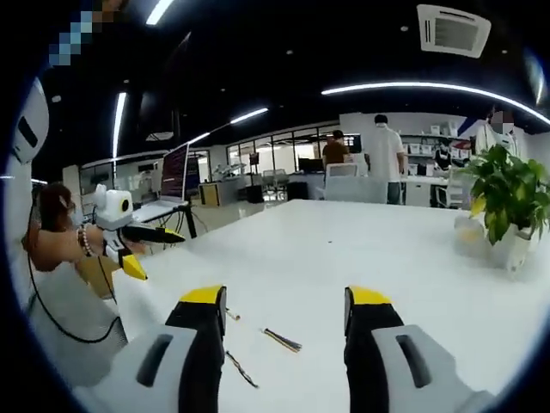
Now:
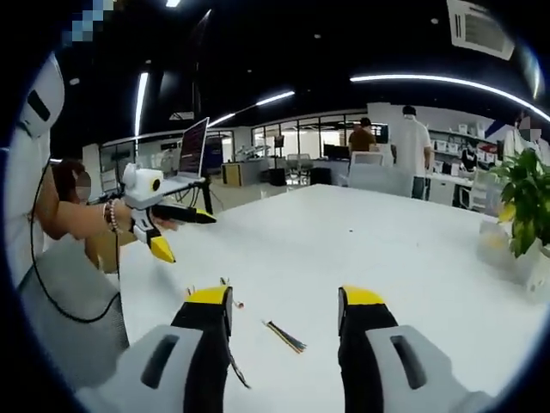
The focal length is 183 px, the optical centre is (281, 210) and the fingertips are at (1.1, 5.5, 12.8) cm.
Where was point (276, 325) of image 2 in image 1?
[272, 330]
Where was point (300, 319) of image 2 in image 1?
[293, 324]
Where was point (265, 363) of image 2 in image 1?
[268, 364]
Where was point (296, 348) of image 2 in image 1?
[293, 349]
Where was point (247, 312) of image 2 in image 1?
[245, 323]
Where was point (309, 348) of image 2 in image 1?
[305, 347]
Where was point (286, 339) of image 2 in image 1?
[283, 341]
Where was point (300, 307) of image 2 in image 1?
[291, 314]
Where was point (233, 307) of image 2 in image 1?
[229, 317]
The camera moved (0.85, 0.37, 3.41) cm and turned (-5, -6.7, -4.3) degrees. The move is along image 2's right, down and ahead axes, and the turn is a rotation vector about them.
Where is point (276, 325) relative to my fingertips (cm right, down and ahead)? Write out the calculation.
In image 1: (272, 330)
Lens distortion: too large to triangulate
Depth ≈ 22.7 cm
Right of the camera ≈ -0.8 cm
Down from the camera ≈ 16.6 cm
Offset = (right, down, depth) − fingertips = (-0.8, 16.6, 22.7) − (1.1, 5.5, 12.8) = (-1.9, 11.1, 9.9) cm
Is that point where the fingertips would close? no
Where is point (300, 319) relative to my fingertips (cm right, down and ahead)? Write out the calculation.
In image 1: (293, 324)
Lens distortion: too large to triangulate
Depth ≈ 23.5 cm
Right of the camera ≈ 2.8 cm
Down from the camera ≈ 16.2 cm
Offset = (right, down, depth) − fingertips = (2.8, 16.2, 23.5) − (1.1, 5.5, 12.8) = (1.7, 10.7, 10.7) cm
Is that point where the fingertips would close? no
